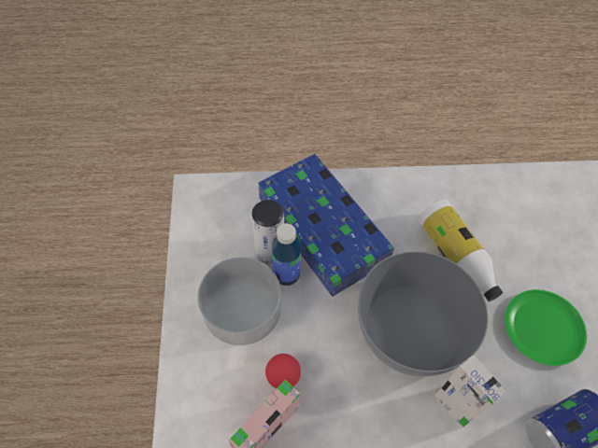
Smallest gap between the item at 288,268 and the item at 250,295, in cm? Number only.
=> 1
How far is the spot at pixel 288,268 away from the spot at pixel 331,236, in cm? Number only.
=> 10
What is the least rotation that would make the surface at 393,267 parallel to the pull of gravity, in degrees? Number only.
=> 12
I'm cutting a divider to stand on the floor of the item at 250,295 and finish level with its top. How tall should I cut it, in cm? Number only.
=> 6
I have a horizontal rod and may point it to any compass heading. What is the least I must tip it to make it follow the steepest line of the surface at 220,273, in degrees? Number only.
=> 88
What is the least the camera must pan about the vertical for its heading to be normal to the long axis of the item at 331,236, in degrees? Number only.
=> 57
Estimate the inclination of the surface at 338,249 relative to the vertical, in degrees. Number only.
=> 90
